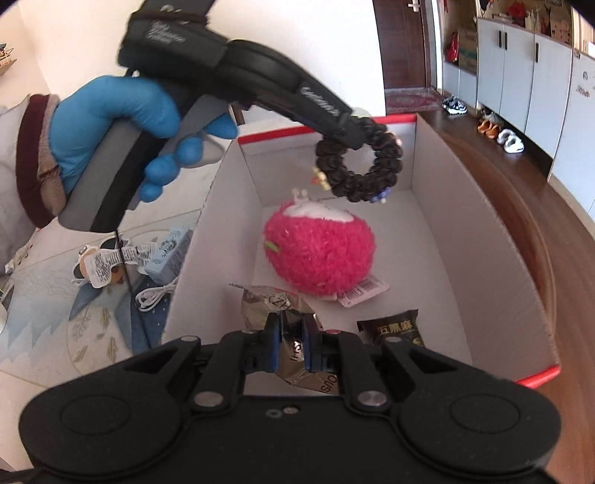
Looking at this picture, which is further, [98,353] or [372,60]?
[372,60]

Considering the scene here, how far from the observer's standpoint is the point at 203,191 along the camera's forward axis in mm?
428

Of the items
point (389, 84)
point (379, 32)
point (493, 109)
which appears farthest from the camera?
point (389, 84)

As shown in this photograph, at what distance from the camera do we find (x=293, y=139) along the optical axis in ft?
0.915

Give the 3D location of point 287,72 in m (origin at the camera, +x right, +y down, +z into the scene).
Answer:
(-0.002, -0.090, 0.116)

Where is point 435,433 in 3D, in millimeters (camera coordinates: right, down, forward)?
(28, 35, 41)

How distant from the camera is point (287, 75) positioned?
4.63 inches

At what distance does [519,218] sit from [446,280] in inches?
4.72

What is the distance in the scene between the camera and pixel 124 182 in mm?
142

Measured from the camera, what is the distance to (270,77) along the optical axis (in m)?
0.116

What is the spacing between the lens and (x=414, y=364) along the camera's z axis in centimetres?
6.9

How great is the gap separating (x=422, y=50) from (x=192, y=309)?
10.421ft

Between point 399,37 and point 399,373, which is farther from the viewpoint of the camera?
point 399,37

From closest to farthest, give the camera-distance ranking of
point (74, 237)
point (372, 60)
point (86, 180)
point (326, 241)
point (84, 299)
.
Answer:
1. point (86, 180)
2. point (326, 241)
3. point (84, 299)
4. point (74, 237)
5. point (372, 60)

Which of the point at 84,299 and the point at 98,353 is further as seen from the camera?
the point at 84,299

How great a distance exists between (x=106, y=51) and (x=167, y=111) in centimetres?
133.1

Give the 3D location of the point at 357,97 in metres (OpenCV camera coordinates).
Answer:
(0.307, -0.732, 1.122)

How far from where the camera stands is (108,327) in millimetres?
287

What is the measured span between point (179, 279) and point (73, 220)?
0.081 m

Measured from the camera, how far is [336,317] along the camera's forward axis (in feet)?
0.781

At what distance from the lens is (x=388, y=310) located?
23.3 centimetres

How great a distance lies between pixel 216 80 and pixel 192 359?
0.130 metres

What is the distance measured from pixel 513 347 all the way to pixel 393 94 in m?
2.912
